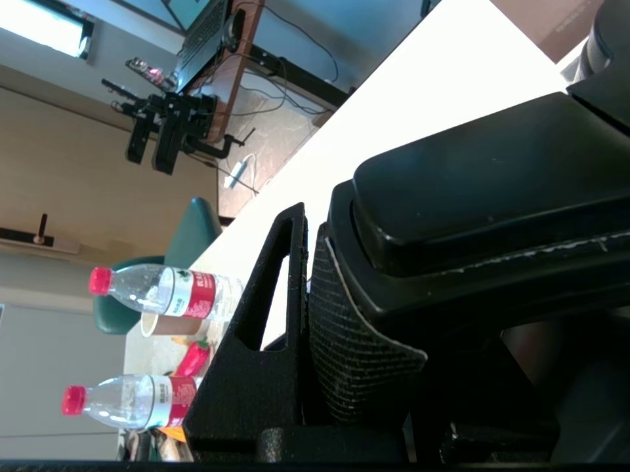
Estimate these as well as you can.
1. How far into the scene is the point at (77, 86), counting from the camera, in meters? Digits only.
2.749
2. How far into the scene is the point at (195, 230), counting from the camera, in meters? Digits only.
1.556
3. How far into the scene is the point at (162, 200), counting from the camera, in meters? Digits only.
2.703
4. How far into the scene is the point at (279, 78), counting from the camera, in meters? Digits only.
1.397
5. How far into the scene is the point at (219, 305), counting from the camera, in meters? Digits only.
0.576
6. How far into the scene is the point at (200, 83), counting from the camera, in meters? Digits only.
1.151
